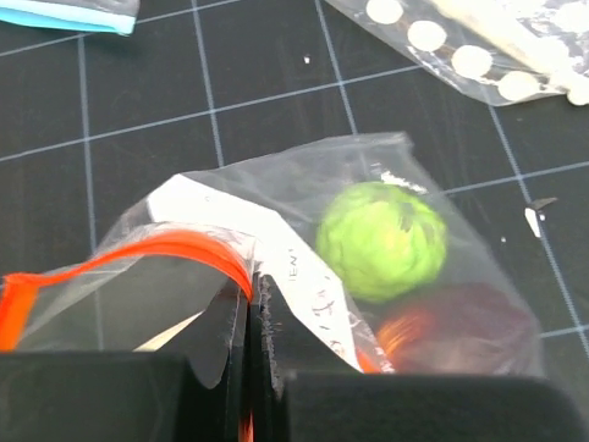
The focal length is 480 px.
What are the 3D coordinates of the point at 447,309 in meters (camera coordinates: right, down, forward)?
(0.091, 0.053, 0.291)

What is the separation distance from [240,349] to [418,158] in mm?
299

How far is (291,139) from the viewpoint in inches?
14.52

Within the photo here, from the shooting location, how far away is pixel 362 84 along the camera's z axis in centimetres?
38.3

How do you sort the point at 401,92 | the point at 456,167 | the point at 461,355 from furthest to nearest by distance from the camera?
the point at 401,92
the point at 456,167
the point at 461,355

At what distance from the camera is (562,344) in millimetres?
312

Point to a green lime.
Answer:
(381,241)

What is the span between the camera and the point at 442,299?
0.962 ft

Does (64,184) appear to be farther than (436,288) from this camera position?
Yes

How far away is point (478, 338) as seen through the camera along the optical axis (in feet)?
0.936

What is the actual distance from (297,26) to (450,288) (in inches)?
9.81

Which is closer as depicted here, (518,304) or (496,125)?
(518,304)

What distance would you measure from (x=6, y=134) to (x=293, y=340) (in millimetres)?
385

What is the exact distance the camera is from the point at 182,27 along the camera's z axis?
0.410 metres

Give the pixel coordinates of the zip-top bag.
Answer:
(232, 202)

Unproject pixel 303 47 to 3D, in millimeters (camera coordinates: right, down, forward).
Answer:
(7, -143, 398)

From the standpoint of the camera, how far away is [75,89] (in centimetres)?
39.2

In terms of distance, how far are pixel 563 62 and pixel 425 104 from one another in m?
0.102

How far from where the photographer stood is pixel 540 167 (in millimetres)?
354
